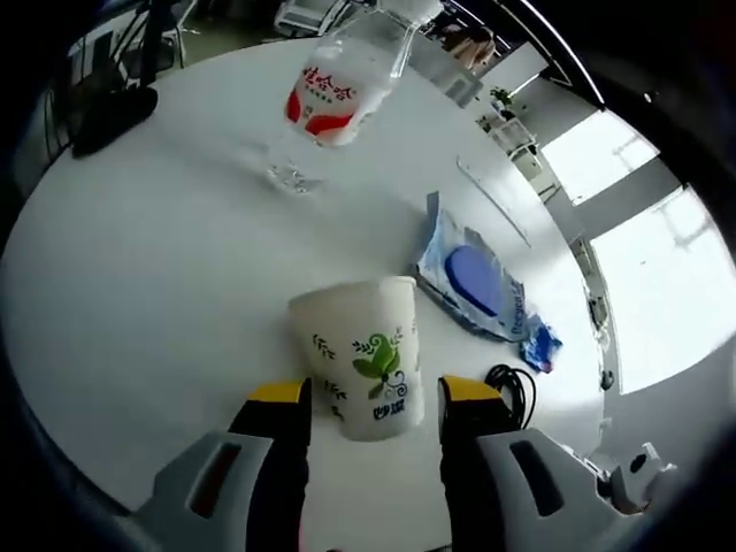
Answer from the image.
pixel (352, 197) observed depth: 9 inches.
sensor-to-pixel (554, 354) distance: 13 inches.
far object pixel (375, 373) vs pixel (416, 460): Pixel (416, 460).
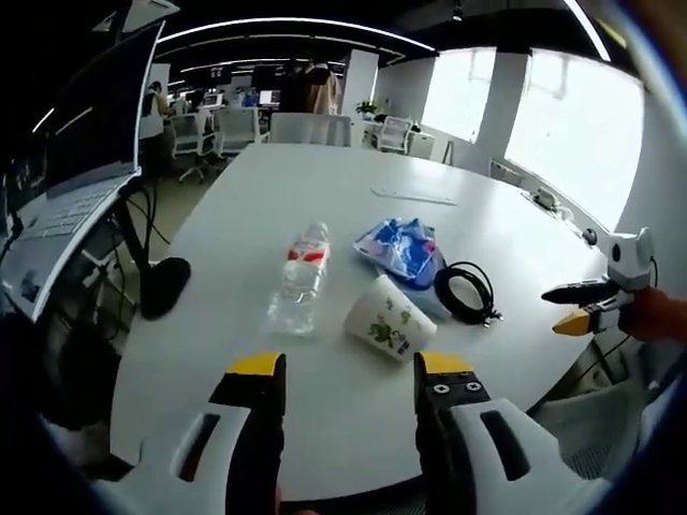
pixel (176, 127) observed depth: 69 inches.
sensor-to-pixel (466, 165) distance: 115 inches.
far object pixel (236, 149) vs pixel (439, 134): Pixel (439, 134).
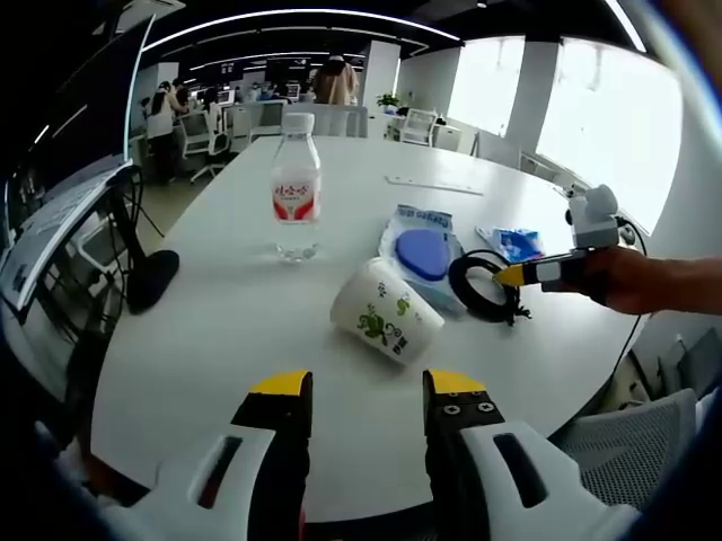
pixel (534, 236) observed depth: 15 inches.
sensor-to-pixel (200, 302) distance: 8 inches.
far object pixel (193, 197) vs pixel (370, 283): Pixel (193, 197).
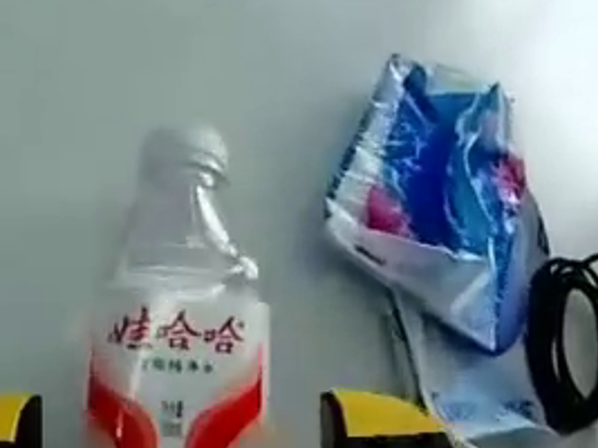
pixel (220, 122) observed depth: 8 inches.
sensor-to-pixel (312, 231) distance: 8 inches.
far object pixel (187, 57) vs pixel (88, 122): Pixel (187, 57).
